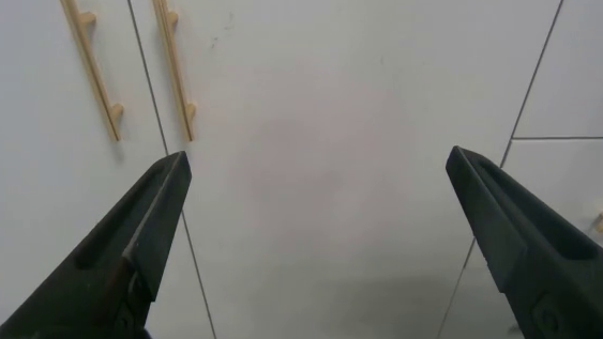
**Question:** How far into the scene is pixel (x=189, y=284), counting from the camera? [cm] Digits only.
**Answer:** 51.1

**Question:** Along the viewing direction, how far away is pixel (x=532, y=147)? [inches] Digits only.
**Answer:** 15.3

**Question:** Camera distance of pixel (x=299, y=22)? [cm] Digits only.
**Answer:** 30.9

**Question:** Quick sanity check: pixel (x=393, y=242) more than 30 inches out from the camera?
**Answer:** no

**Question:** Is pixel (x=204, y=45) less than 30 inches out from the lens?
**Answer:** yes

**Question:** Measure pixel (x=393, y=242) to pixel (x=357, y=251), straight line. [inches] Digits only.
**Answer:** 2.0

